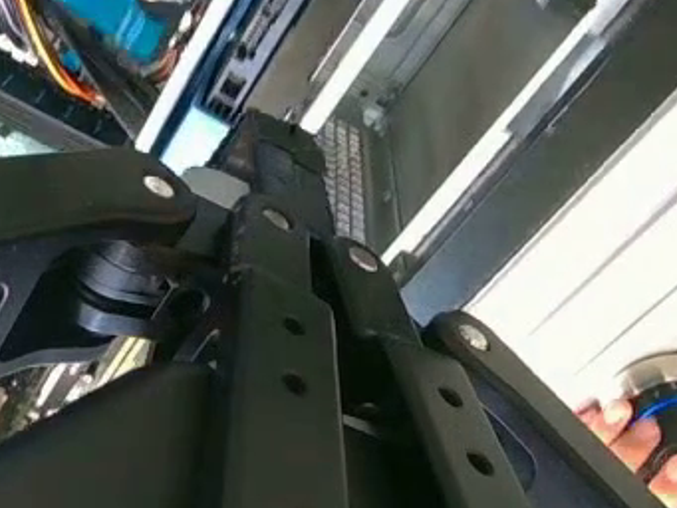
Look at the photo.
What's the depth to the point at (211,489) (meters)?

0.071 m

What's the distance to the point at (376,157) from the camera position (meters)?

0.356 m

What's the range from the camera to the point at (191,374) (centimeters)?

9.0 cm

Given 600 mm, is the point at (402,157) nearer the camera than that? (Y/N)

Y

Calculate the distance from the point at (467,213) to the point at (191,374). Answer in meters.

0.142 m

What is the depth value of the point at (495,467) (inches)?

3.7 in

